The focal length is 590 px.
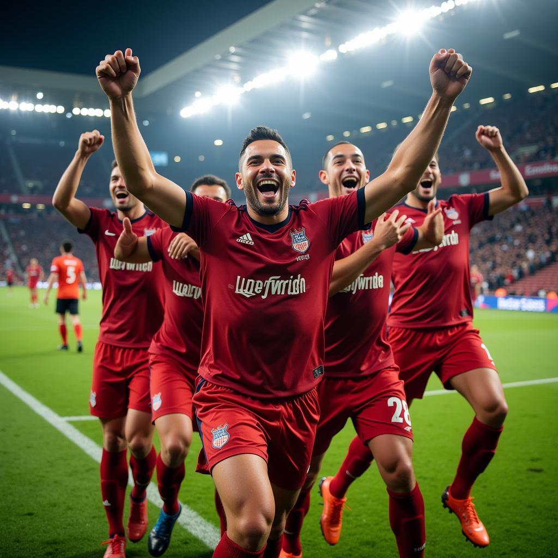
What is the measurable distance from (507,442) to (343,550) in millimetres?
3055

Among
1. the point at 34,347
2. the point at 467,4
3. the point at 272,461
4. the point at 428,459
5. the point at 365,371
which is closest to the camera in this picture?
the point at 272,461

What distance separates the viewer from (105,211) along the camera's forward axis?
14.7ft

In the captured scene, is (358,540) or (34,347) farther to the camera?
(34,347)

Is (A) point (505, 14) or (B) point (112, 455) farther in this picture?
(A) point (505, 14)

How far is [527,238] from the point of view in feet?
104

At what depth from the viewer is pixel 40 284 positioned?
135 feet

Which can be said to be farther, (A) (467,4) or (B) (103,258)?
(A) (467,4)

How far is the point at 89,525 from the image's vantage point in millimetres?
4055

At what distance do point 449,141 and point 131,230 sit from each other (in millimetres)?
40768

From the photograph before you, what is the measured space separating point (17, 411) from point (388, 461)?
5.49 m

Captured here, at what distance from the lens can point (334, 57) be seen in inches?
1124

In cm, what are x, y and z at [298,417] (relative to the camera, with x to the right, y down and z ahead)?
(9, 68, 286)

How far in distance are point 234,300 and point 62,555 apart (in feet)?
6.84

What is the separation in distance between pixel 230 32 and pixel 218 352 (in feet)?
91.6

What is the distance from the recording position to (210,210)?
9.30ft

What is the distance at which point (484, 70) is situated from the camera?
31.7 metres

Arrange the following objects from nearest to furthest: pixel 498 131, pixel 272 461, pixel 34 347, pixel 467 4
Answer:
1. pixel 272 461
2. pixel 498 131
3. pixel 34 347
4. pixel 467 4

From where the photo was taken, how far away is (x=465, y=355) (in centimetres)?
427

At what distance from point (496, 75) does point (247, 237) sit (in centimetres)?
3412

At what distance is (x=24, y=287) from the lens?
135 ft

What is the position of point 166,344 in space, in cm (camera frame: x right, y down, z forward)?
(-76, 44, 398)

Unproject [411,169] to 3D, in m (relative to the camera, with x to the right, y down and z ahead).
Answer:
(0.61, -0.50, 2.69)
